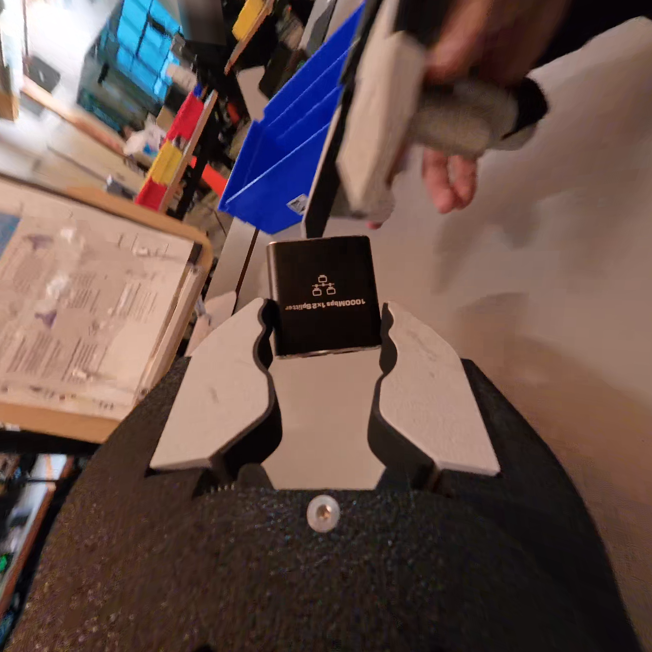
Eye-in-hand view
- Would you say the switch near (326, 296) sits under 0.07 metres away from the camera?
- No
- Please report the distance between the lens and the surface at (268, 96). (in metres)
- 0.727 metres or so.
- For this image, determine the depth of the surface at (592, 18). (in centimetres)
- The camera is 13.9 centimetres from the surface at (592, 18).
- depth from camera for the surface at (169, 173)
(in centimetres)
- 171.7 centimetres.
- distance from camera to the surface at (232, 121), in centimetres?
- That's 466.9 centimetres.
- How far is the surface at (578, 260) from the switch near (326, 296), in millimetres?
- The distance is about 179 millimetres.
